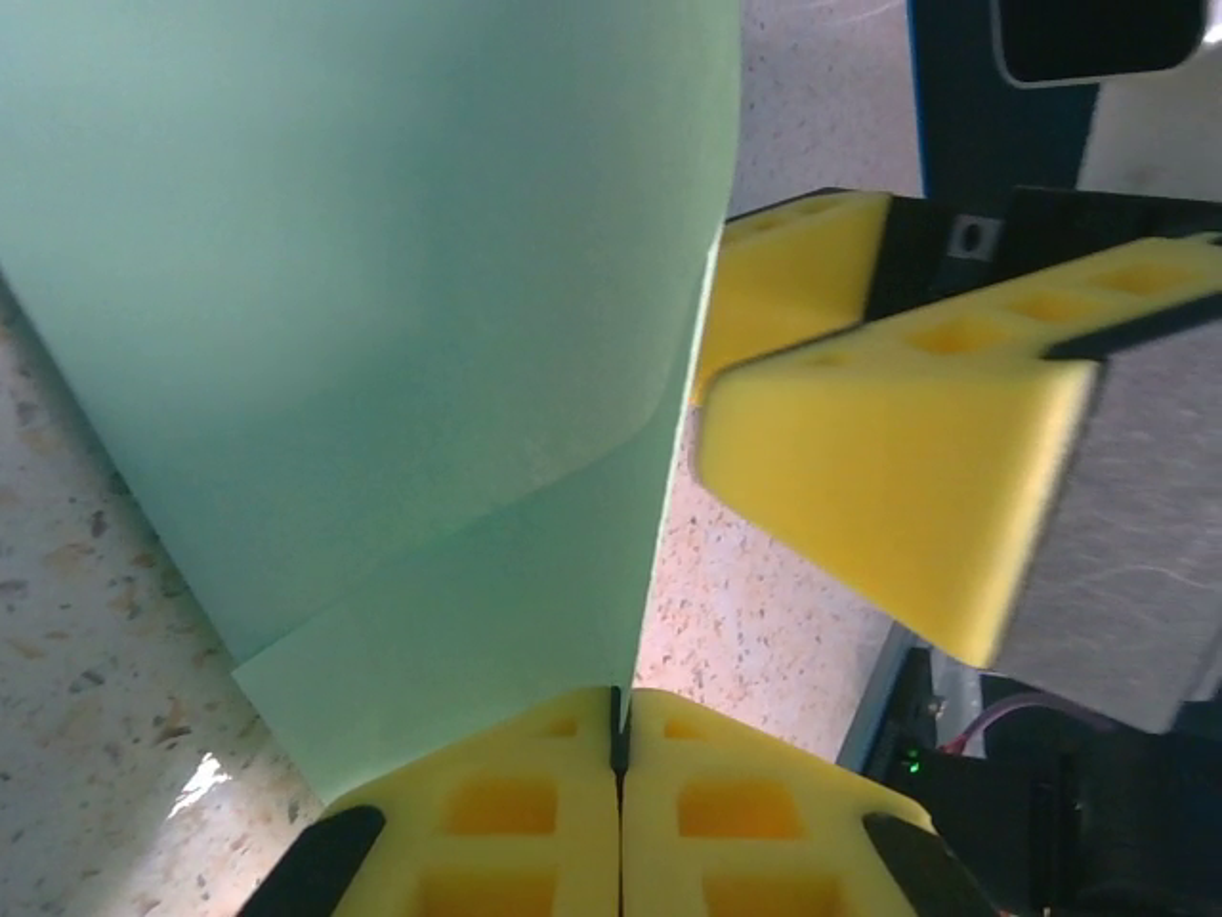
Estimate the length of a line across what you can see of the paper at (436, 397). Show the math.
Physical span ≈ 6.8 cm
Edge pixels: (79, 397), (680, 397)
Span in pixels = 680 - 79 = 601 px
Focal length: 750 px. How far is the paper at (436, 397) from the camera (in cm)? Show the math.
Depth = focal length · physical span / span in pixels = 750 · 6.8 / 601 = 8.5 cm
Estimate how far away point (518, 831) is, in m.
0.068
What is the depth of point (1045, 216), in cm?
13.3
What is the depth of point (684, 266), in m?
0.095
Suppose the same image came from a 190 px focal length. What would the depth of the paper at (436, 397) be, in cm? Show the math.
Depth = focal length · physical span / span in pixels = 190 · 6.8 / 601 = 2.1 cm
